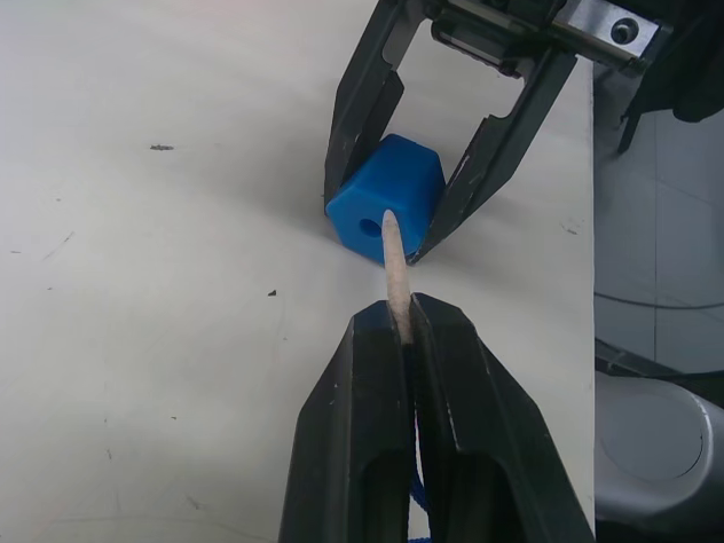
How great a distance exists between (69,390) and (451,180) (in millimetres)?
129

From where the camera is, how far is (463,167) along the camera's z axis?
0.446ft

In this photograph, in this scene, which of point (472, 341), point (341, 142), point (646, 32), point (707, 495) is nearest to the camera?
point (472, 341)

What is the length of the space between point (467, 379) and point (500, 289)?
0.104 m

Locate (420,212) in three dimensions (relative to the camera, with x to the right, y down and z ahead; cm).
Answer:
(1.9, -1.9, 14.3)

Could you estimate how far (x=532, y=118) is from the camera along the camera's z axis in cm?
13.1

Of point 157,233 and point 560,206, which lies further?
point 560,206

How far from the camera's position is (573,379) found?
146 millimetres

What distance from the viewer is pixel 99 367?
0.133m

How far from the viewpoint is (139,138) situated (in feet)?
0.605

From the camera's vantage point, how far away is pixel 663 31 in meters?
0.109

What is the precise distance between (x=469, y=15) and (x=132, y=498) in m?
0.166

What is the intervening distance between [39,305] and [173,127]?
0.090 m

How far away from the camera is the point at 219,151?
0.613ft

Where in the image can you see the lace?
(393, 266)

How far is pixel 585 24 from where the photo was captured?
0.375 feet

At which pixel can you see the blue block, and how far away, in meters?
(404,178), 0.146 meters

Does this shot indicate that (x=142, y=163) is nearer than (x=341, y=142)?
No

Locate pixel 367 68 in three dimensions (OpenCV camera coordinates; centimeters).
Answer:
(0.2, -6.2, 13.7)
